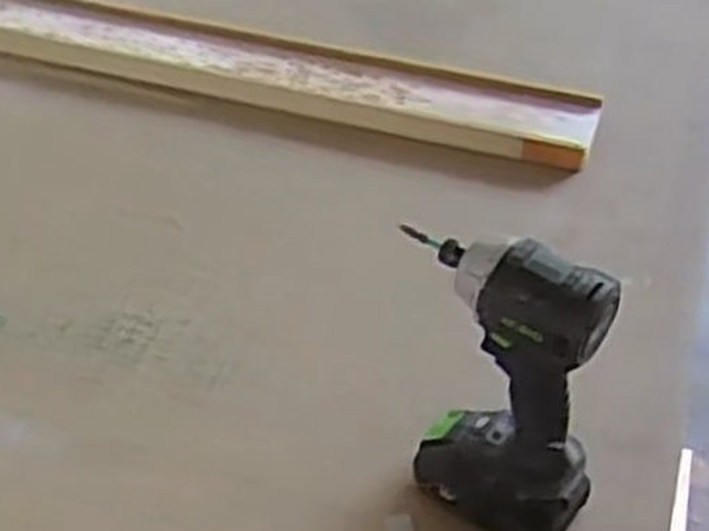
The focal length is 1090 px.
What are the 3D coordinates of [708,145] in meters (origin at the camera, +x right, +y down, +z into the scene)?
(0.410, -0.140, 1.256)

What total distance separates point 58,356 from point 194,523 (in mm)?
204

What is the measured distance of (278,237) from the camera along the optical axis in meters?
1.041

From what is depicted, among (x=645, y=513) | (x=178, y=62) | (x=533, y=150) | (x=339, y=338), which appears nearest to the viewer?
(x=645, y=513)

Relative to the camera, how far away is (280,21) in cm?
163.3

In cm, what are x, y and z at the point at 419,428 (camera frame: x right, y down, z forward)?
(5.1, 12.7, 85.9)

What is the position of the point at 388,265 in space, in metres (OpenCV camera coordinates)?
(0.031, 0.000, 0.978)

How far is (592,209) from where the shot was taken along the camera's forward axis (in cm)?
109.0

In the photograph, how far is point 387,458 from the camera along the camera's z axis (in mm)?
854

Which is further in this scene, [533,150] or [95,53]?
[95,53]

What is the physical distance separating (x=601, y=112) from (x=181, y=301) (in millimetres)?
502

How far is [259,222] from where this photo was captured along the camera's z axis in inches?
41.84

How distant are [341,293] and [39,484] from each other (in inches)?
11.86

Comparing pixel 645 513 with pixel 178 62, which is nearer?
pixel 645 513

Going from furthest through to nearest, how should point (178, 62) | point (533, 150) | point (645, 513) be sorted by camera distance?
point (178, 62) → point (533, 150) → point (645, 513)

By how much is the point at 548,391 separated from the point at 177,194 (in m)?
0.486

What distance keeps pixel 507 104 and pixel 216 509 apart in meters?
0.561

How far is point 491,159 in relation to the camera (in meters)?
1.129

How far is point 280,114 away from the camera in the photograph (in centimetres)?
118.8

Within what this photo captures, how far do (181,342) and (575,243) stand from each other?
0.393m

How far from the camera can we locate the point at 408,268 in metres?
0.962

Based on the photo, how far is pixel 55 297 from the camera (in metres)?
0.978
